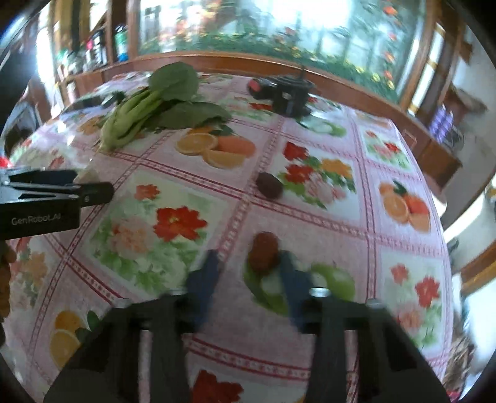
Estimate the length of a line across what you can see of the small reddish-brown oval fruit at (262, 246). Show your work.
Physical size ≈ 3.2 cm
Endpoints: (261, 276), (264, 231)
Apparent size = √((264 − 261)² + (276 − 231)²) = 45 px
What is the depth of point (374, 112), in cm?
81.9
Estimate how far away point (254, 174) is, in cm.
18.3
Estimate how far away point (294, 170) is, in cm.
19.6
